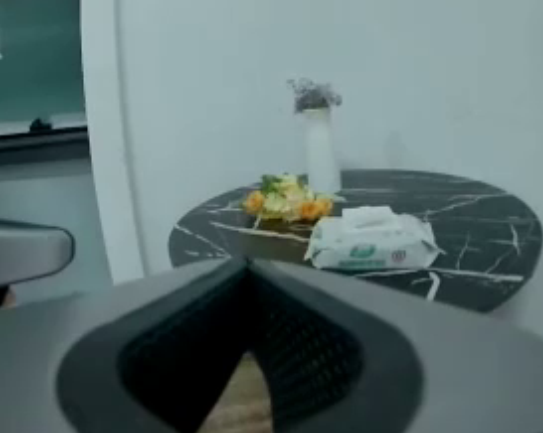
From the lens, the point at column 176, row 173 is about 38.3 inches away.
Given the pack near column 370, row 241 and the point at column 500, row 151, the farther one from the lens is the point at column 500, row 151.
Comparing the point at column 285, row 14 with the point at column 48, row 120, the object at greater depth is the point at column 48, row 120.
The direct distance between the pack near column 370, row 241 and the point at column 48, row 120 works out to 58.9 inches.
The vector from the point at column 494, row 191 to the point at column 522, row 90 has a length of 10.0 inches.
From the lens, the point at column 522, row 90 is about 21.6 inches away.
The point at column 494, row 191 has a depth from the camera of 26.1 inches.
From where the picture was taken, the point at column 355, row 175 is about 39.0 inches away.
